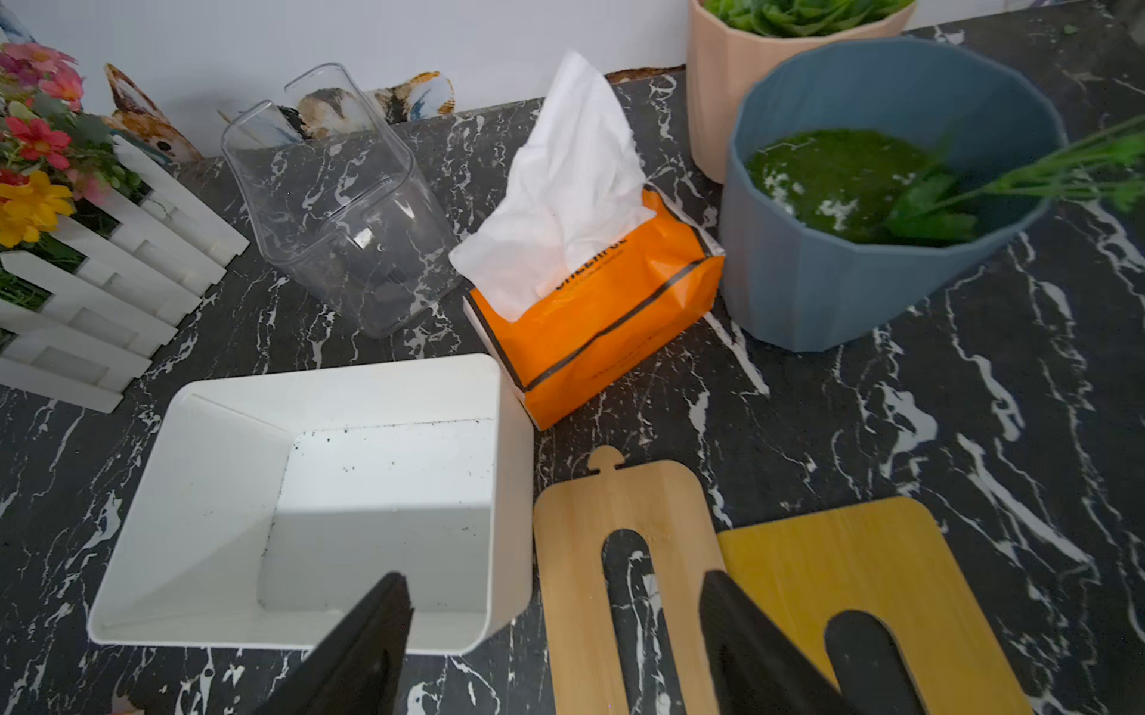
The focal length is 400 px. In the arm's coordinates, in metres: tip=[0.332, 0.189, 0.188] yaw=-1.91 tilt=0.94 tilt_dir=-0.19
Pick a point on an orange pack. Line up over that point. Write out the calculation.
Orange pack: at (641, 291)
Going straight down, the gripper lands at: (611, 582)
Error right in the image: about 0.032 m
Error up in the image: about 0.148 m
Image right, in the arm's axes = (cos(yaw), sin(yaw)) = (cos(-1.91), sin(-1.91)) = (-0.333, -0.943)
Image up, in the arm's axes = (-sin(yaw), cos(yaw)) = (0.943, -0.333)
Move = error right * image right + error up * image up = 0.032 * (-0.333, -0.943) + 0.148 * (0.943, -0.333) = (0.129, -0.079) m
New position = tip + move = (0.332, 0.189) + (0.129, -0.079) = (0.461, 0.110) m
Length of the move = sqrt(0.129^2 + (-0.079)^2) = 0.151 m
Lined up to begin with (within 0.02 m)? 0.151 >= 0.02, so no
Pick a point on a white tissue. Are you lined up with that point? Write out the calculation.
White tissue: at (570, 207)
Going straight down, the gripper lands at: (611, 582)
Error right in the image: about -0.006 m
Error up in the image: about 0.183 m
Image right, in the arm's axes = (cos(yaw), sin(yaw)) = (cos(-1.91), sin(-1.91)) = (-0.333, -0.943)
Image up, in the arm's axes = (-sin(yaw), cos(yaw)) = (0.943, -0.333)
Move = error right * image right + error up * image up = -0.006 * (-0.333, -0.943) + 0.183 * (0.943, -0.333) = (0.175, -0.055) m
New position = tip + move = (0.332, 0.189) + (0.175, -0.055) = (0.507, 0.134) m
Length of the move = sqrt(0.175^2 + (-0.055)^2) = 0.183 m
Lined up (within 0.02 m)? 0.183 >= 0.02, so no
